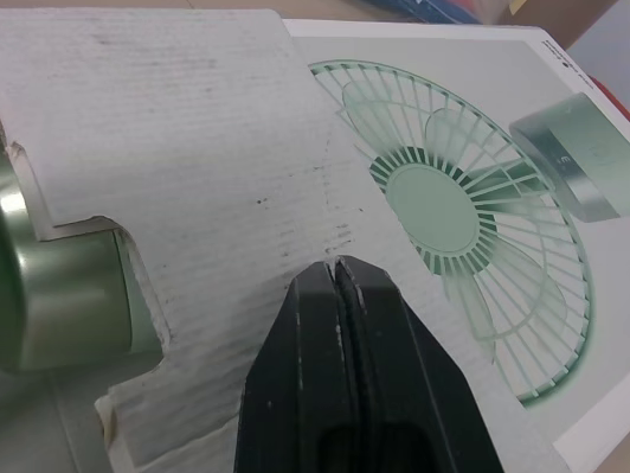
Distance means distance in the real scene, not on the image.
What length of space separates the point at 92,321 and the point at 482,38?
19.6 centimetres

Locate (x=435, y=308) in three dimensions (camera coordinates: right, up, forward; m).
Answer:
(0.030, -0.018, 0.116)

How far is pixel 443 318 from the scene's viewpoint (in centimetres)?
11.5

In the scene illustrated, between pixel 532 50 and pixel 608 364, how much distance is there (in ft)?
0.50

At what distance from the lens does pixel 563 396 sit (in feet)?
0.40

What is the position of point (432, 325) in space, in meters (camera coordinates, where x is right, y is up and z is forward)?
(0.028, -0.021, 0.113)

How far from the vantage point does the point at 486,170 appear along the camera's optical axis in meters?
0.16

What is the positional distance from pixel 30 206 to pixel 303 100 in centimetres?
7.9

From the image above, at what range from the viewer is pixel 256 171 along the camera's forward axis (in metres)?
0.11

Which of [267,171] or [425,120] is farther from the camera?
[425,120]

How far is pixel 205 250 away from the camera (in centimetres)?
9.7

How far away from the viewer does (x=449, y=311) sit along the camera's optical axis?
0.12 metres

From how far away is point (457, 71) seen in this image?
0.599 feet

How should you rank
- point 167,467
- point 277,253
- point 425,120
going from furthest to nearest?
point 425,120 > point 277,253 > point 167,467

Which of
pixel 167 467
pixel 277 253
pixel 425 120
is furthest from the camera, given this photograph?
pixel 425 120

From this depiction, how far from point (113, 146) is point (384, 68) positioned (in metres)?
0.10

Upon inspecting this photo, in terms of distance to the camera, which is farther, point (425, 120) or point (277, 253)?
point (425, 120)

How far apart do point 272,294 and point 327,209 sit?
0.096ft

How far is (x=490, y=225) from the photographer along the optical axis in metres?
0.14

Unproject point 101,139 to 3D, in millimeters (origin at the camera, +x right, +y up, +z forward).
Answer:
(-47, 21, 98)

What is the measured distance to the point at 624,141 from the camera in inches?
8.14

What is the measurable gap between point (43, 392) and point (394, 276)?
0.260ft
